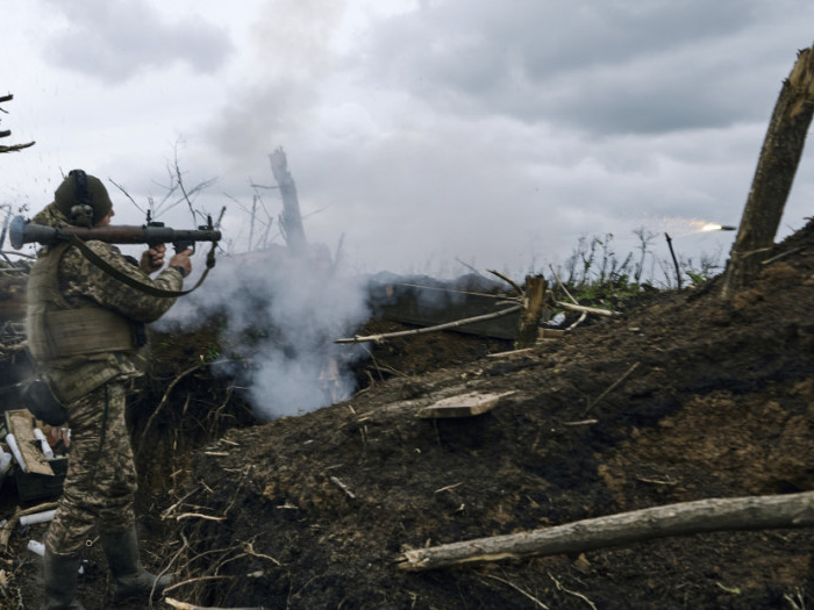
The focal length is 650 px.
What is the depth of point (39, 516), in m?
6.004
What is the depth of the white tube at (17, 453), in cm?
630.5
